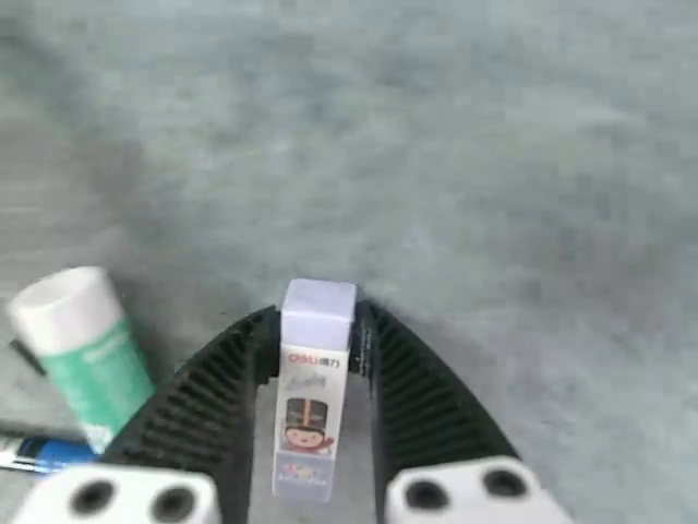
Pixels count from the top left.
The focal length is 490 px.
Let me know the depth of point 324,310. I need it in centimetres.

About 11.1cm.

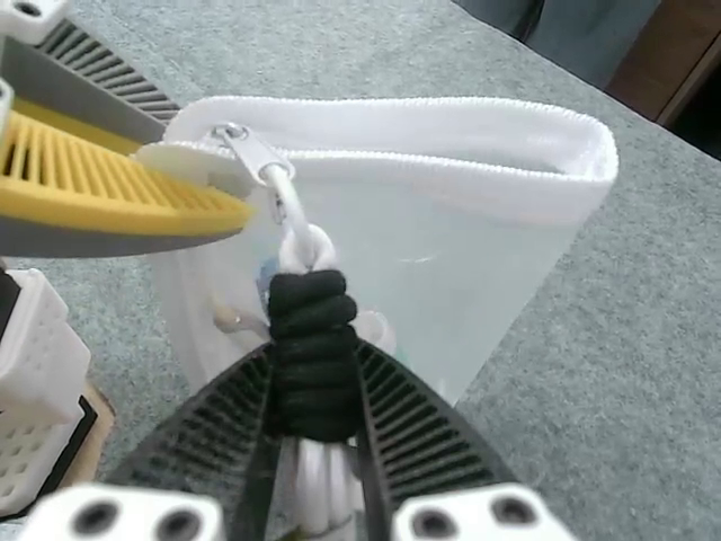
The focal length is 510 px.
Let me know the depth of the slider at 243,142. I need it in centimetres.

About 12.7cm.

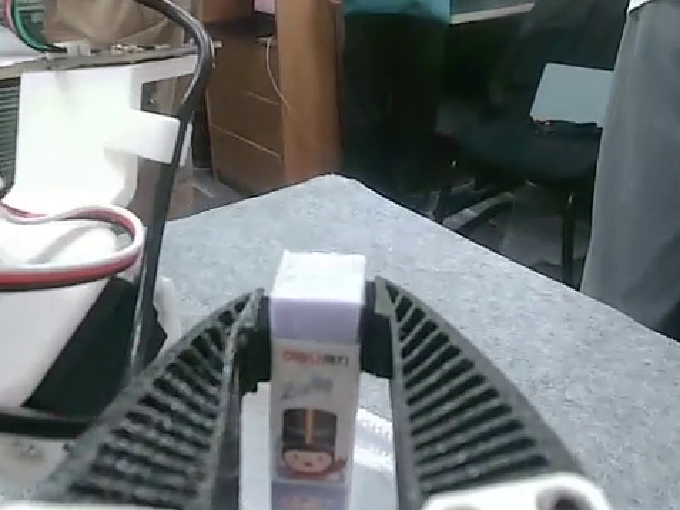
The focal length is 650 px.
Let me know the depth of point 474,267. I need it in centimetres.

About 60.7cm.

